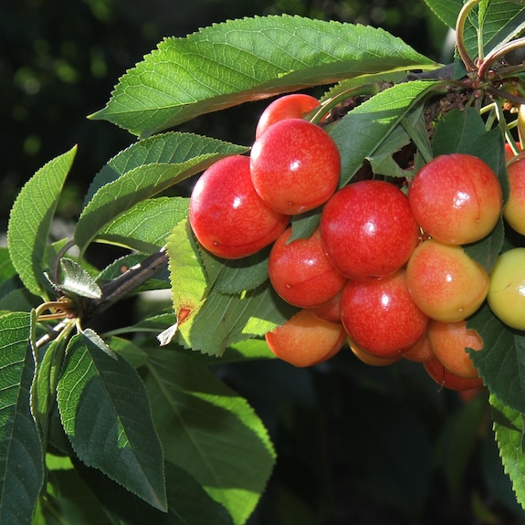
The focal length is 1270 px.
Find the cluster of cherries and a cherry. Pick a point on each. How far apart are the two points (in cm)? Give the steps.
Cluster of cherries: at (390, 244), depth: about 27.3 cm
Cherry: at (232, 211), depth: about 27.8 cm
Offset in the image plane: about 3.5 cm
Depth offset = 27.8 - 27.3 = 0.5 cm
Straight-line distance = sqrt(offset in the image plane^2 + depth offset^2) = sqrt(3.5^2 + 0.5^2) = 3.5 cm
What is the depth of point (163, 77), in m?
0.315
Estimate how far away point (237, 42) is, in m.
0.308
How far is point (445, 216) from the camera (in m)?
0.269
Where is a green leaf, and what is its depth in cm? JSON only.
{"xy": [248, 68], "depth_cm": 30.7}
